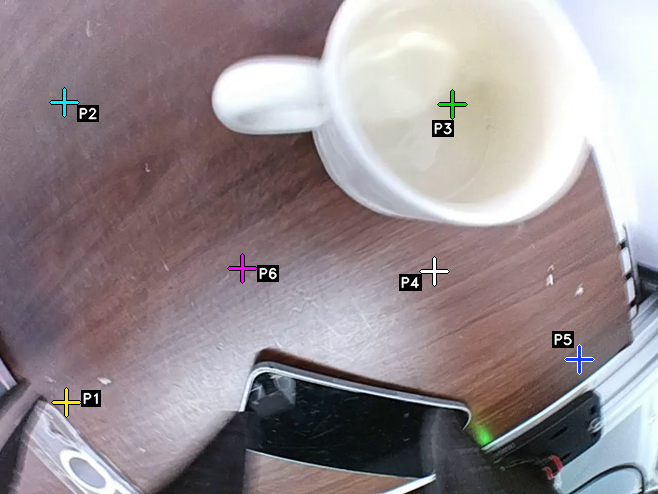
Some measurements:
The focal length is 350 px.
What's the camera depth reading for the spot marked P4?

Approximately 189 mm

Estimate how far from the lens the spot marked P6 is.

Approximately 185 mm

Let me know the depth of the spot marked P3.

Approximately 171 mm

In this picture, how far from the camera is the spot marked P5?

Approximately 207 mm

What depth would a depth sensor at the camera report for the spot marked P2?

Approximately 161 mm

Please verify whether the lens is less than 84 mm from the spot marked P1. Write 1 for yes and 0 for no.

0

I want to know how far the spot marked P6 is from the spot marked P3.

Approximately 145 mm

